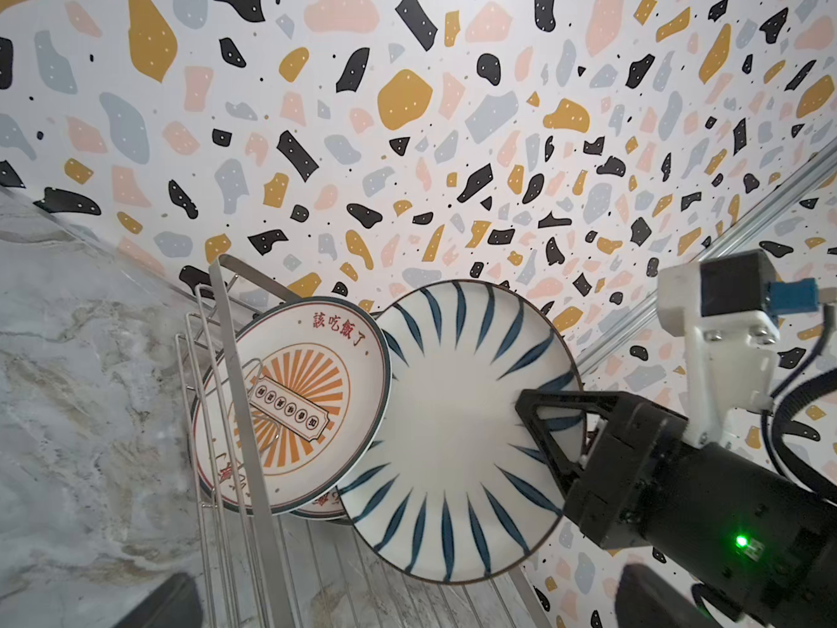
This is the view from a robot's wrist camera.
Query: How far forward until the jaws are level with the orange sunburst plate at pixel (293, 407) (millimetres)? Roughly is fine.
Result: 236 mm
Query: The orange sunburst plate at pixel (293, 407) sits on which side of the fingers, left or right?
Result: left
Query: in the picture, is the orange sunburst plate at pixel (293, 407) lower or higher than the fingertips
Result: higher
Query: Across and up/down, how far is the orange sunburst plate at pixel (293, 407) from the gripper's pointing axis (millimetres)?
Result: 91 mm to the left and 107 mm down
